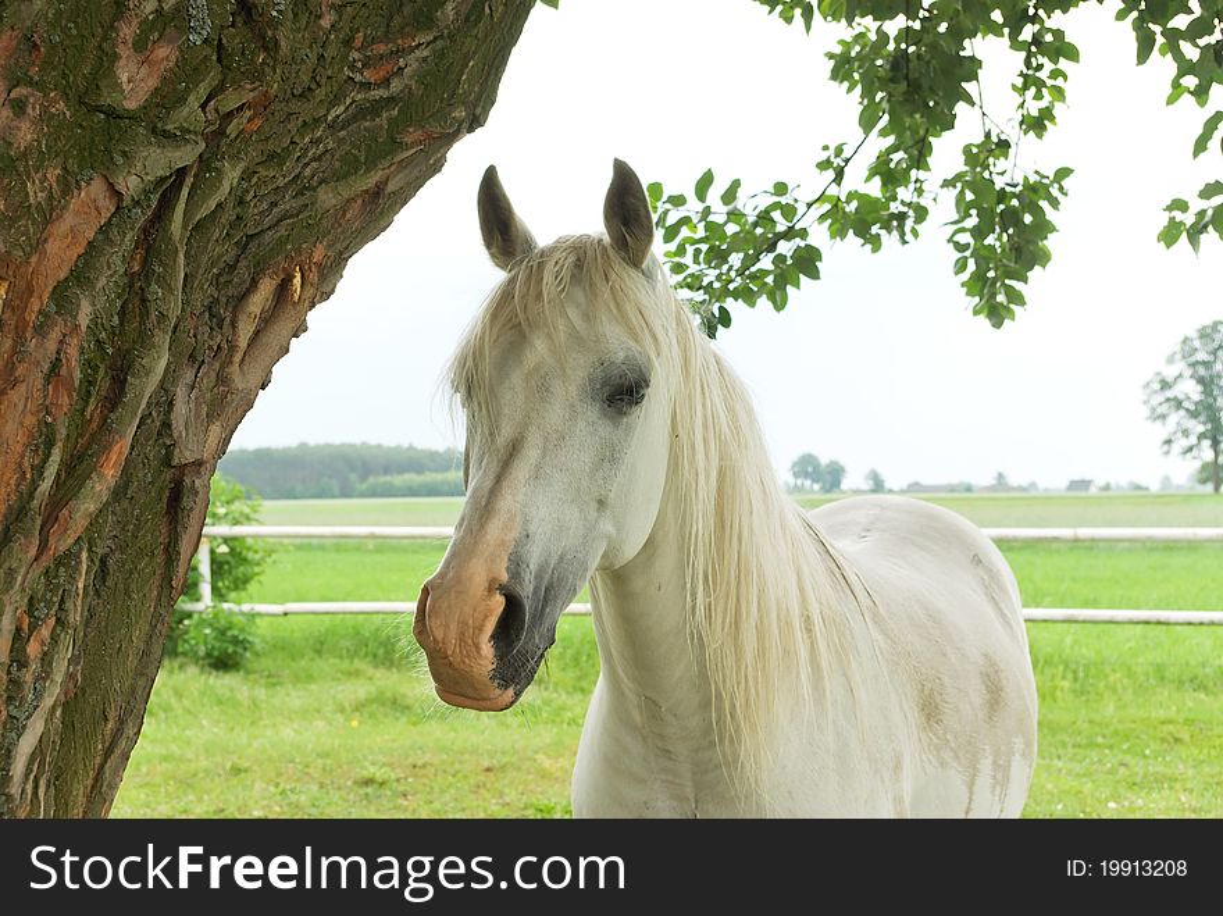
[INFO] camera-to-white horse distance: 2.63 meters
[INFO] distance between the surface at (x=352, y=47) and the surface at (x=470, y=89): 0.17 meters
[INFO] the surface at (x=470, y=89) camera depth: 2.11 meters
